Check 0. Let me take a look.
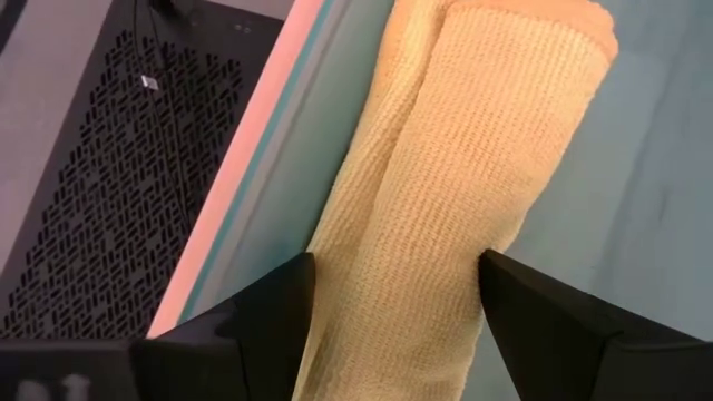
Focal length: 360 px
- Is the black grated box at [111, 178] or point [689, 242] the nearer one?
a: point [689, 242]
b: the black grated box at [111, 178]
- a: point [689, 242]
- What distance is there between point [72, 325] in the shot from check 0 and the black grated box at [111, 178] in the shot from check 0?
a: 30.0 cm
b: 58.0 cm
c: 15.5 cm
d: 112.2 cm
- c: 15.5 cm
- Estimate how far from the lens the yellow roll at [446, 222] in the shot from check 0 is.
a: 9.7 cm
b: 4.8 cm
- a: 9.7 cm
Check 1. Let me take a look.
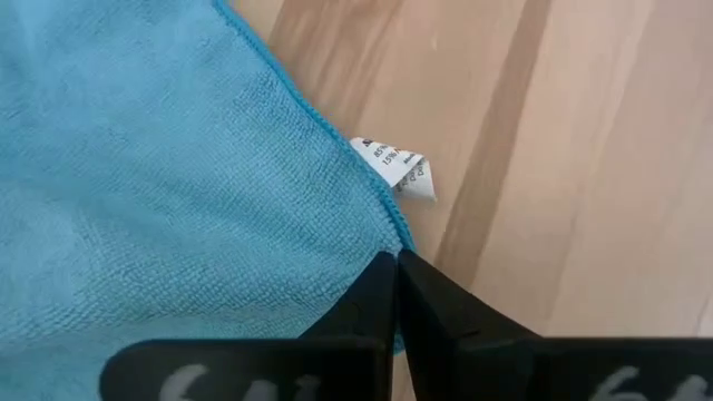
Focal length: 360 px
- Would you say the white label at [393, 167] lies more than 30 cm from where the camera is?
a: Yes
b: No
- b: No
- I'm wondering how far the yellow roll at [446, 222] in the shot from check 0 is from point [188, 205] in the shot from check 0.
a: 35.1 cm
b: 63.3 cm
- a: 35.1 cm
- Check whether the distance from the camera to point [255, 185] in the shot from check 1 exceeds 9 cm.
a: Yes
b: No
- a: Yes
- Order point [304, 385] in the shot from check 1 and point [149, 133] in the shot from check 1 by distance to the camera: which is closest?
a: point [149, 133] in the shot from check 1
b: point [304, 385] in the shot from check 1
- b: point [304, 385] in the shot from check 1
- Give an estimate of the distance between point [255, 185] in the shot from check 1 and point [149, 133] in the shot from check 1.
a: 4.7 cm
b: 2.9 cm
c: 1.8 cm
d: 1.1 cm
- a: 4.7 cm
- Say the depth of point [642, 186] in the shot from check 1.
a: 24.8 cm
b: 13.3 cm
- b: 13.3 cm
